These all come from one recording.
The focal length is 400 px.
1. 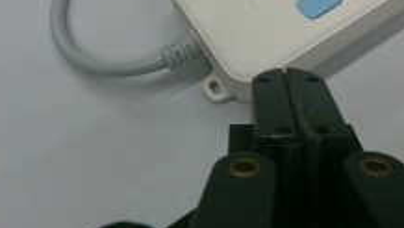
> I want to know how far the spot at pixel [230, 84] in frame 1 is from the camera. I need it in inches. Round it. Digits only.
7
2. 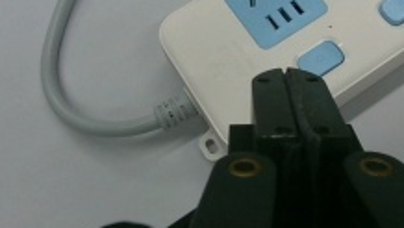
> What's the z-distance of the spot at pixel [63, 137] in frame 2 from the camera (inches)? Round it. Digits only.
8
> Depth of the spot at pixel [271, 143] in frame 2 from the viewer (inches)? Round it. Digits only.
3
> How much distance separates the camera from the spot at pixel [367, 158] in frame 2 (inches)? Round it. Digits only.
3
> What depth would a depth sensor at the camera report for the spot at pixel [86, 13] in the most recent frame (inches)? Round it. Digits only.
9
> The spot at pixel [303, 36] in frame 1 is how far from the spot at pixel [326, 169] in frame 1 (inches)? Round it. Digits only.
4
